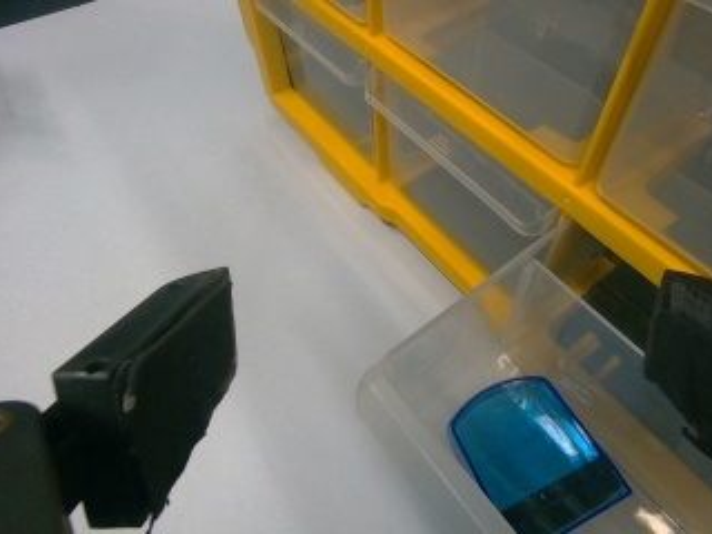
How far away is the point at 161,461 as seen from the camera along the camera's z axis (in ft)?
0.223

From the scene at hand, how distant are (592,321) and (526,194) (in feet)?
0.177

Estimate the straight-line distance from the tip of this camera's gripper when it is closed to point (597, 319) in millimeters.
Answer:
73

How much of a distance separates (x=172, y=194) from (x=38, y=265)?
0.092 metres

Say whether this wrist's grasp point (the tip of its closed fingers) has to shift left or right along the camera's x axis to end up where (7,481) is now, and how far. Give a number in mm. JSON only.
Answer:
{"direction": "left", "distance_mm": 52}

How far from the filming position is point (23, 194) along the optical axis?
1.174 ft

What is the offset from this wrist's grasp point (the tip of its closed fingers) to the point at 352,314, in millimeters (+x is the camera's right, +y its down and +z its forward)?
(-18, 21, 165)

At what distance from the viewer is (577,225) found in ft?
0.560

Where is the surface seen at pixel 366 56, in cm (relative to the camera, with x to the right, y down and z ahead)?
(0.5, -10.0, 23.0)

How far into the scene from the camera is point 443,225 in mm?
265

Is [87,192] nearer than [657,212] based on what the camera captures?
No

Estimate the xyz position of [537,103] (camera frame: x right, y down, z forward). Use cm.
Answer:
(6.2, -5.6, 16.1)

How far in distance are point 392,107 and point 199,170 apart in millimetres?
182

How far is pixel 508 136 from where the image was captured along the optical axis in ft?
0.582

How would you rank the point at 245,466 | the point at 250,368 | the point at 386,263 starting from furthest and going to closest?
the point at 386,263
the point at 250,368
the point at 245,466

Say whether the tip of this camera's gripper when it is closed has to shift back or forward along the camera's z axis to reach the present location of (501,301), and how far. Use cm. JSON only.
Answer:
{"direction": "forward", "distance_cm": 6.8}

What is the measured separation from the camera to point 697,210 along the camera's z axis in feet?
0.420

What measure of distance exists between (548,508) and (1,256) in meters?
0.348

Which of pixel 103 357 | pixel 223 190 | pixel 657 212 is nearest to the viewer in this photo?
pixel 103 357

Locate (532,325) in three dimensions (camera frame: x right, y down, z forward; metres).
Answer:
(0.074, 0.024, 0.196)

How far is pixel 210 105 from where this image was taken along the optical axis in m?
0.401

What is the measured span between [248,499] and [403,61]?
8.26 inches

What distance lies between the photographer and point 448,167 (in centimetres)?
20.7

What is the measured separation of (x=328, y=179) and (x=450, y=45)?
0.550 feet

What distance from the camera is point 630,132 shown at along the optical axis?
13.3cm

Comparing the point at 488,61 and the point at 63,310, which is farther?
the point at 63,310

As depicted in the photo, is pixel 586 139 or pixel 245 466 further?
pixel 245 466
